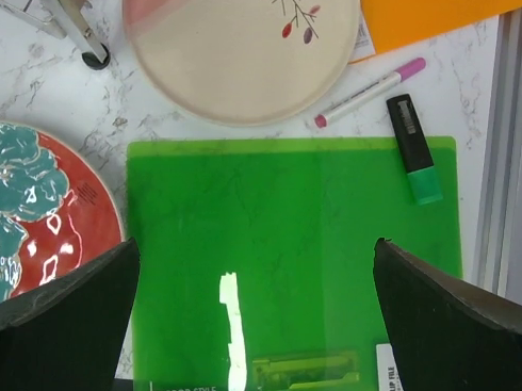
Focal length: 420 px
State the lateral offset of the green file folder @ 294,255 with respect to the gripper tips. right: 3.5 cm
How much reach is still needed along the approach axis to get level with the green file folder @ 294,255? 12.5 cm
